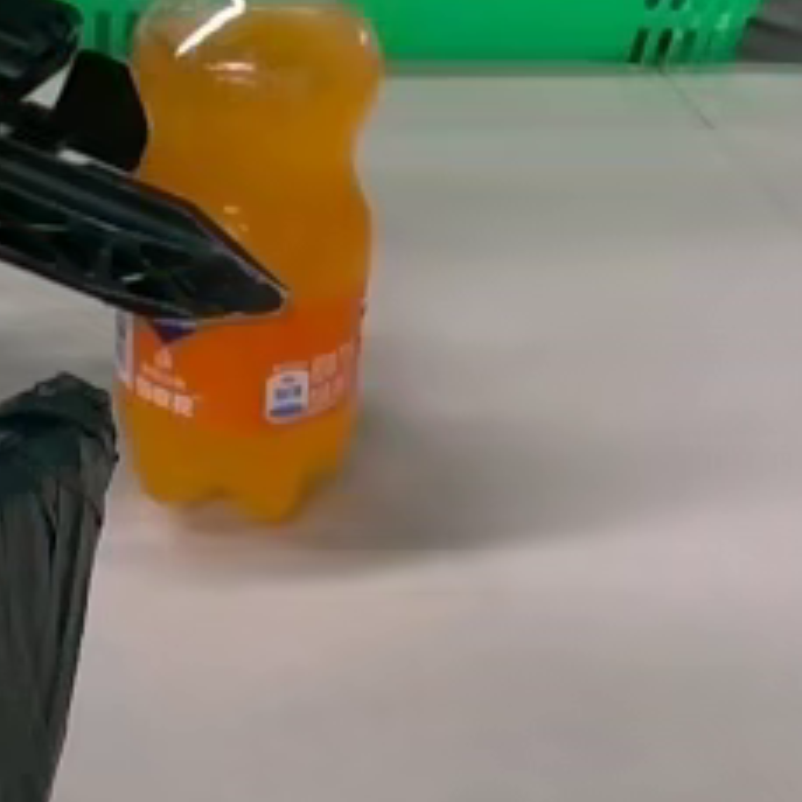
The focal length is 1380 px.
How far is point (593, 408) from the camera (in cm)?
40.4
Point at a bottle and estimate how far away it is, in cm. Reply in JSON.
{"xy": [257, 64], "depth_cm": 29.3}
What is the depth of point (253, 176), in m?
0.30
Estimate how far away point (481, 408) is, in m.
0.40
